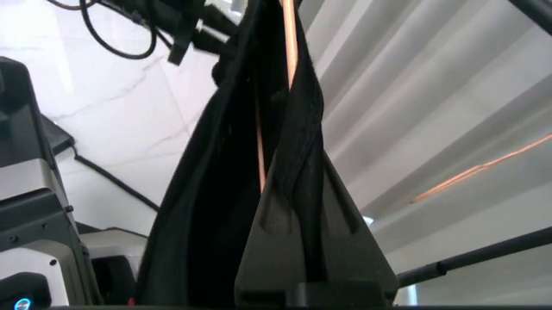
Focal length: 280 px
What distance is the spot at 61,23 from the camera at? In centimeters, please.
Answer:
135.0 cm.
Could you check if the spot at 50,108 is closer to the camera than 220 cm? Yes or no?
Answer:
Yes.
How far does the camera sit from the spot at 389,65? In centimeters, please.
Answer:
110.0 cm.
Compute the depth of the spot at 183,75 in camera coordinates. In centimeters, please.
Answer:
150.0 cm.
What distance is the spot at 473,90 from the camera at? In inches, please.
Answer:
34.3 in.
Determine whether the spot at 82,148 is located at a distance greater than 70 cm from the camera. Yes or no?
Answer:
Yes.
